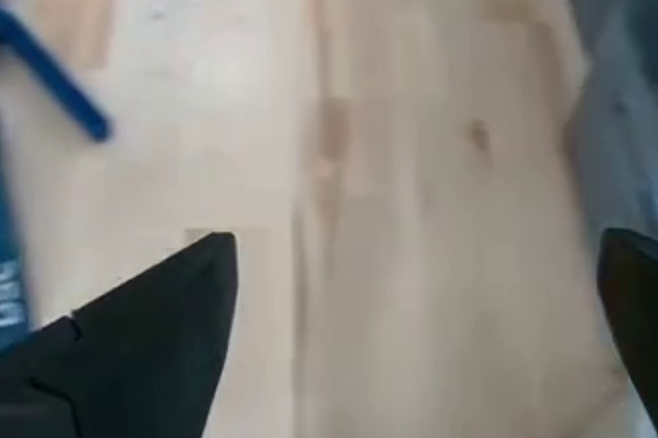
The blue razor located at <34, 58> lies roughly 9.8 in from the fingertips.
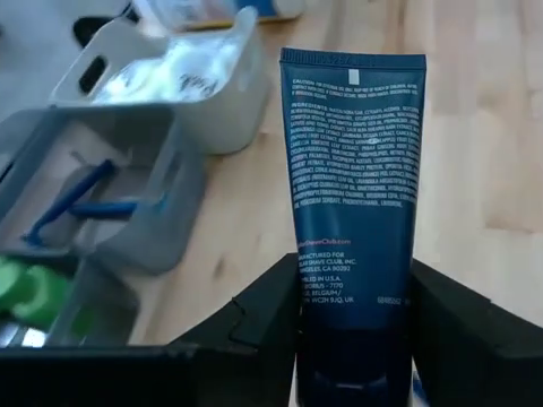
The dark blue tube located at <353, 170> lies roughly 1.3 in from the fingertips.
